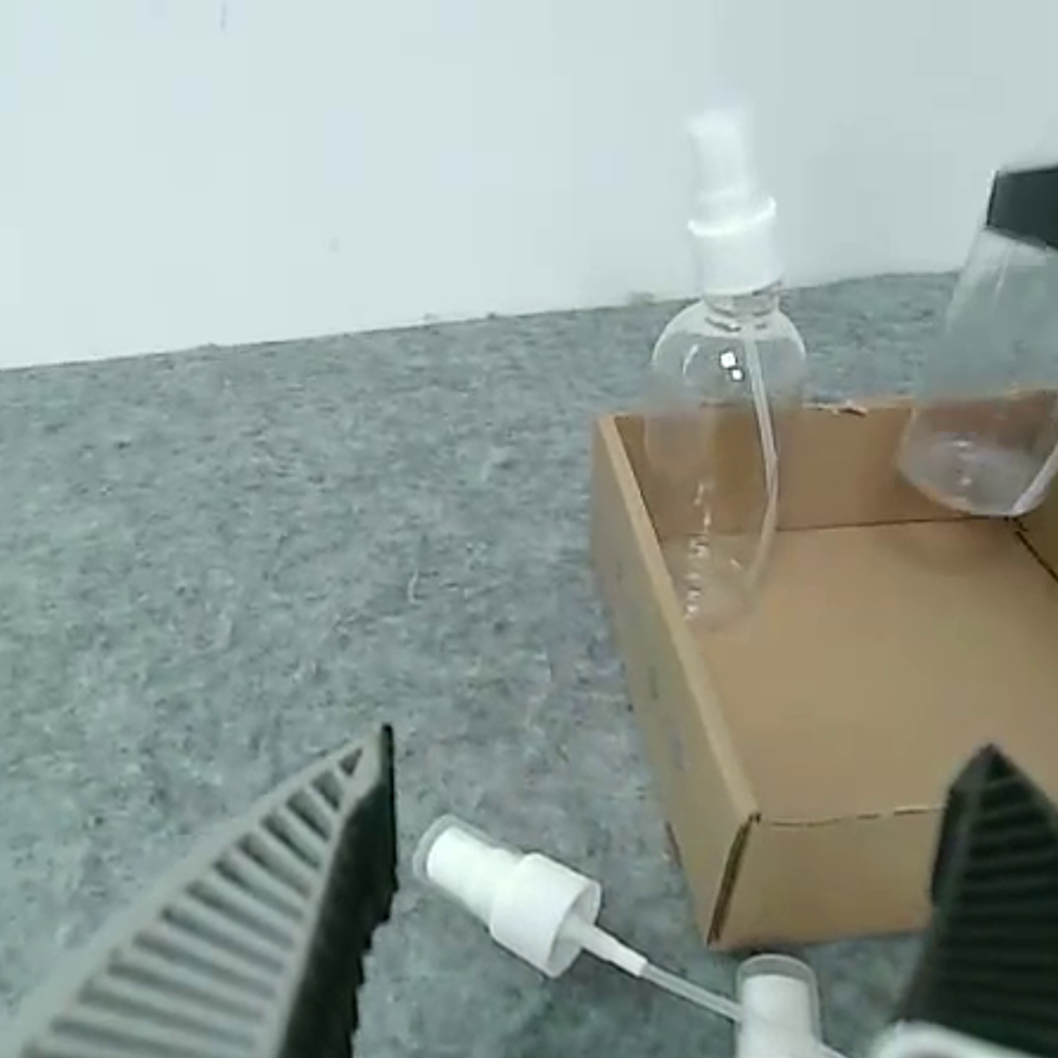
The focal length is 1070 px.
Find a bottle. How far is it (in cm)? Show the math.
Position in the image: (729, 357)
Opposite edges: (654, 358), (802, 377)
Size in pixels = √((802 − 654)² + (377 − 358)²) = 149 px
Actual size ≈ 4.5 cm
Distance from the camera = focal length × actual size ÷ size in pixels = 1070 × 4.5 ÷ 149 = 32.3 cm
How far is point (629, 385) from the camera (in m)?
0.497
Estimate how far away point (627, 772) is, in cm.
32.2
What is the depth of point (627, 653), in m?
0.343
